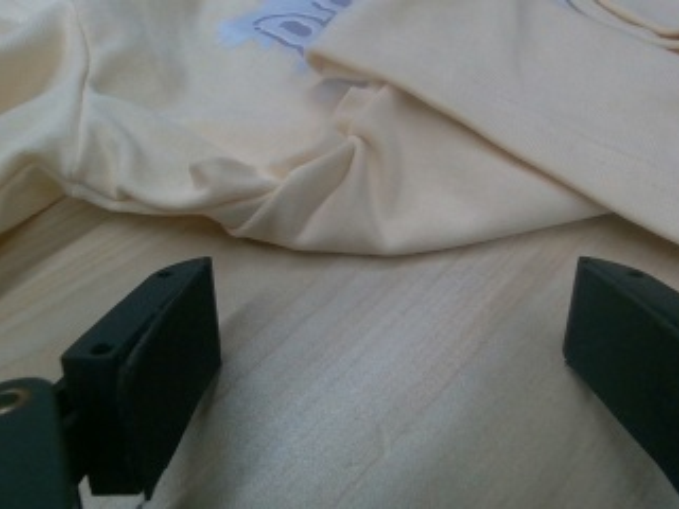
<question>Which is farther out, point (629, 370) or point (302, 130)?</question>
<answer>point (302, 130)</answer>
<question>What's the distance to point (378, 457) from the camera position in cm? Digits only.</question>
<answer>8.8</answer>
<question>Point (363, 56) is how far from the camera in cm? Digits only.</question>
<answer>12.9</answer>
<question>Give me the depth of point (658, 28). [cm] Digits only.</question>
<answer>16.7</answer>
